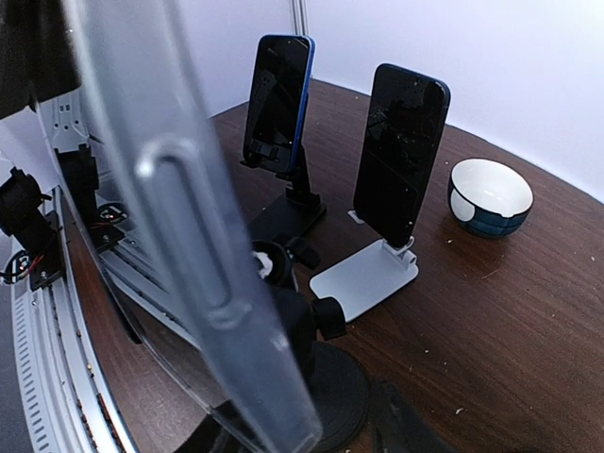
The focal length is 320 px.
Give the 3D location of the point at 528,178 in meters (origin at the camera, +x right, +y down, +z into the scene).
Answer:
(0.375, -0.077, 0.448)

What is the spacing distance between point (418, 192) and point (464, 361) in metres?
0.171

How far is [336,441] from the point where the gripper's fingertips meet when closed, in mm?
183

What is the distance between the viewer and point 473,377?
0.815 feet

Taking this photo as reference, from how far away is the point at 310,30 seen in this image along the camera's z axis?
2.531 ft

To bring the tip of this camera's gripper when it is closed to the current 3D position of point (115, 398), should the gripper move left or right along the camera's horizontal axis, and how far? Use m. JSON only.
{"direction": "left", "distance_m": 0.198}

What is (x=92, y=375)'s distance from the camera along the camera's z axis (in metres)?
0.272

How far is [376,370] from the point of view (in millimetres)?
269

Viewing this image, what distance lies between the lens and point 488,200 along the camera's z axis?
39.2cm

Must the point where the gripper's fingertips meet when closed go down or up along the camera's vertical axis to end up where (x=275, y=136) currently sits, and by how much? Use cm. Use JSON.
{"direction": "up", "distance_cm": 14.7}

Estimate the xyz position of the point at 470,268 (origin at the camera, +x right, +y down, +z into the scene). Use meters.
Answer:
(0.191, 0.052, 0.339)

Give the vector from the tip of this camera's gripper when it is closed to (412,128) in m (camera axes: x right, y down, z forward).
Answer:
(0.077, -0.125, 0.128)

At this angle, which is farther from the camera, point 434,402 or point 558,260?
point 558,260

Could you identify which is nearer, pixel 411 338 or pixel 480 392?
pixel 480 392

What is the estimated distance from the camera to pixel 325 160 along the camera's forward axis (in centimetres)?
52.0

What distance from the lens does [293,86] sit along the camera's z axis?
0.298 metres

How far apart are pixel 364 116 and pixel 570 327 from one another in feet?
1.735

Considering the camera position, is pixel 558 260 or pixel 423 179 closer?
pixel 423 179

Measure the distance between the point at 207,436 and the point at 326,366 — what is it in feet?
0.732

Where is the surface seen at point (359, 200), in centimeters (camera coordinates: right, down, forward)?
(4.9, -2.2, 30.0)

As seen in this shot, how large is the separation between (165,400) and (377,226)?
0.864 ft

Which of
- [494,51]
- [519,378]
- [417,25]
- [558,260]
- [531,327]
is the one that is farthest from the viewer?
[417,25]

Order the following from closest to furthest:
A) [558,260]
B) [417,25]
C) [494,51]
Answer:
1. [558,260]
2. [494,51]
3. [417,25]

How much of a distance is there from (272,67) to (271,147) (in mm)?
87

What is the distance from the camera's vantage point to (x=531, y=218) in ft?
1.262

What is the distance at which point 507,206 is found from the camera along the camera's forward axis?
1.211 feet

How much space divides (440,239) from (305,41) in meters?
0.276
